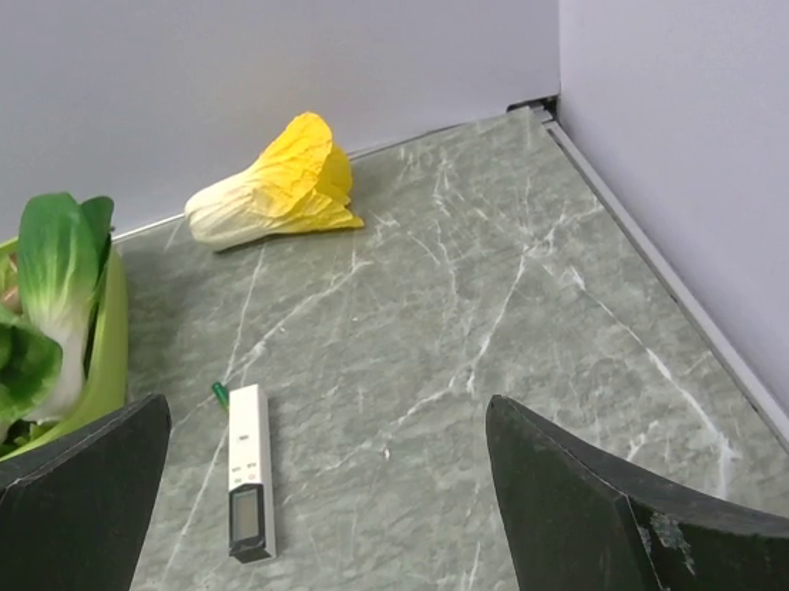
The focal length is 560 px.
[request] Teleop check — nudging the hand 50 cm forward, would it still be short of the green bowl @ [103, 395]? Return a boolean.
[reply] False
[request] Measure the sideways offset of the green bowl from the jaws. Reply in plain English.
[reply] Looks like 21.2 cm left.
